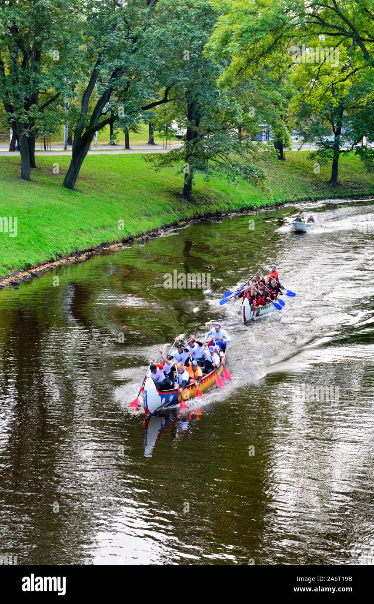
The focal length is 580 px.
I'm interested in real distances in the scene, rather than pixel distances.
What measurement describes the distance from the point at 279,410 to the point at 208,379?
283cm

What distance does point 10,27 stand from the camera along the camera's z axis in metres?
31.3

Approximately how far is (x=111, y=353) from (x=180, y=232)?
23202 mm

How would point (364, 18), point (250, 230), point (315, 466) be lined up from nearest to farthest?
point (315, 466), point (364, 18), point (250, 230)

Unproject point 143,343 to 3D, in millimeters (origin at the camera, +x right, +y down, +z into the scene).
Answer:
(-1503, 1458, 20094)

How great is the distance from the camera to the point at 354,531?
10461 mm

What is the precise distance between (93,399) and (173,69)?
2882 cm

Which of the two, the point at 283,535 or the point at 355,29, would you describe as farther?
the point at 355,29

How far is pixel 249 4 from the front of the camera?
62.2ft

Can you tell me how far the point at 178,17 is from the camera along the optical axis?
38.9m

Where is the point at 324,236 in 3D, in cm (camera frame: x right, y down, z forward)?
(970, -463, 4091)

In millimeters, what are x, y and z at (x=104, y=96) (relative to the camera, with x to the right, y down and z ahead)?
(-5423, -13480, 37875)

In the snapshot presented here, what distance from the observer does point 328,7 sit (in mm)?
17359

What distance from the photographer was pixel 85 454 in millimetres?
12945

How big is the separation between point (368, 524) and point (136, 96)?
101 feet

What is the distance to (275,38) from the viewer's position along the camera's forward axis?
19.2 meters

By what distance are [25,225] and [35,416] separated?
722 inches

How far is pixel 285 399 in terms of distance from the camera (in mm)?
16031

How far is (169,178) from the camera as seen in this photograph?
4981 cm

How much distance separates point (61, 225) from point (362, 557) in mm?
26924

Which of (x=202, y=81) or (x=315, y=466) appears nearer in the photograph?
(x=315, y=466)

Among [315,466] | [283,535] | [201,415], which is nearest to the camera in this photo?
[283,535]
